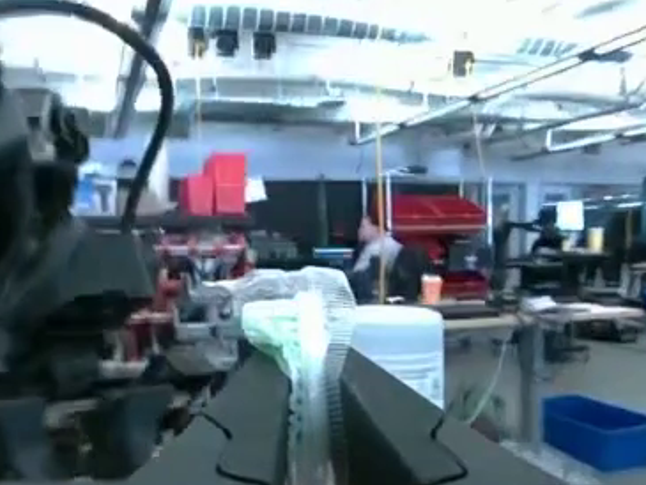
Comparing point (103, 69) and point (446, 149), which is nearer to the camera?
point (103, 69)

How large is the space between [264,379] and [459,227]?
4.831m

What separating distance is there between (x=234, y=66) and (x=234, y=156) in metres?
2.551

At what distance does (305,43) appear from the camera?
15.298ft

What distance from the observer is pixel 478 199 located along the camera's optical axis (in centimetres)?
531.0

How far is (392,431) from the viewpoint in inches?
2.77

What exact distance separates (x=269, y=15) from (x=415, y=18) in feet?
3.721

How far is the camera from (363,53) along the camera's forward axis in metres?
4.813

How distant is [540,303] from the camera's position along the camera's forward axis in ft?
9.461

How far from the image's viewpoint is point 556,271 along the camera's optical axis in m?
4.747

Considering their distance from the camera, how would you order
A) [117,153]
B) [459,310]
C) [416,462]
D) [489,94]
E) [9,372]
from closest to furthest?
[416,462], [9,372], [459,310], [117,153], [489,94]

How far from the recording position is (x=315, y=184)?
16.119 ft

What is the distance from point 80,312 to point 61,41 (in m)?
4.446

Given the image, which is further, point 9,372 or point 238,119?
point 238,119

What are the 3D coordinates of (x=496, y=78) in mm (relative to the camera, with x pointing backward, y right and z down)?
(-5145, 1446, -1385)

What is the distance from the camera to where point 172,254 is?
7.123 ft

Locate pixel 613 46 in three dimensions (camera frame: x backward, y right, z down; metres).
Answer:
(-4.783, 2.209, -1.501)

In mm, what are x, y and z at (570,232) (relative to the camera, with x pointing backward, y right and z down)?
(-4916, 1977, -69)

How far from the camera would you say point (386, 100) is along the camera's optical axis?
512.9 cm

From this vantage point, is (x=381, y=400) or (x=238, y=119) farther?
(x=238, y=119)

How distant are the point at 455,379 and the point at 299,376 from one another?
369.2 cm

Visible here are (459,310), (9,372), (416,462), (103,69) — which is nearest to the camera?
(416,462)

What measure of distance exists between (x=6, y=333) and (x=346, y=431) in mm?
211
